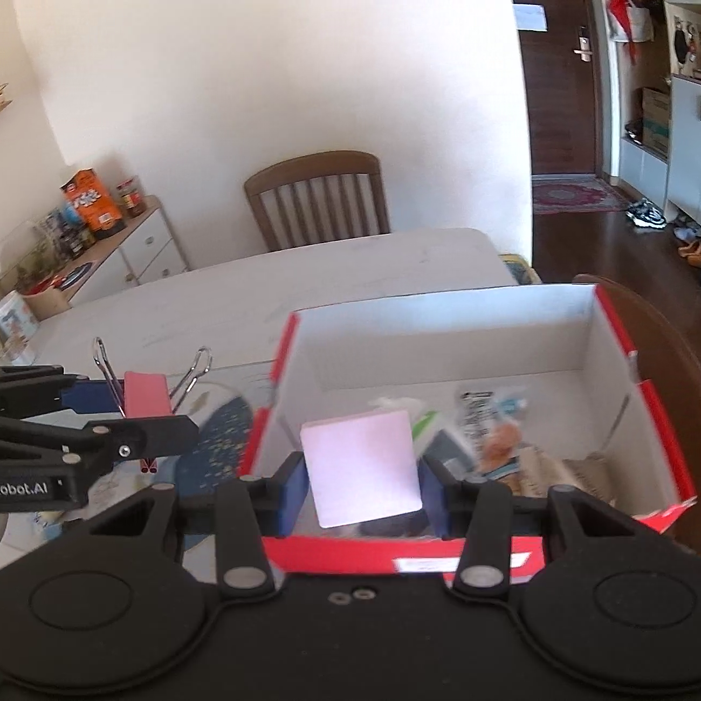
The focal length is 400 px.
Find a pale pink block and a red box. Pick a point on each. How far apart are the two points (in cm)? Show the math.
Pale pink block: at (361, 467), depth ≈ 13.9 cm
Red box: at (644, 410), depth ≈ 22.0 cm
Difference across the image ≈ 18.8 cm
Depth difference = 22.0 - 13.9 = 8.1 cm
Distance = sqrt(difference across the image^2 + depth difference^2) = sqrt(18.8^2 + 8.1^2) = 20.5 cm
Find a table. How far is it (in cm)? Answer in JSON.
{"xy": [212, 302], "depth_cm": 63.0}
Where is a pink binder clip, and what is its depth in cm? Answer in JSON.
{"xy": [146, 392], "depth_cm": 17.7}
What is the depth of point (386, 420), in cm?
14.2
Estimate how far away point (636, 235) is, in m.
1.872
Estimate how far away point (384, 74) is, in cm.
95.4
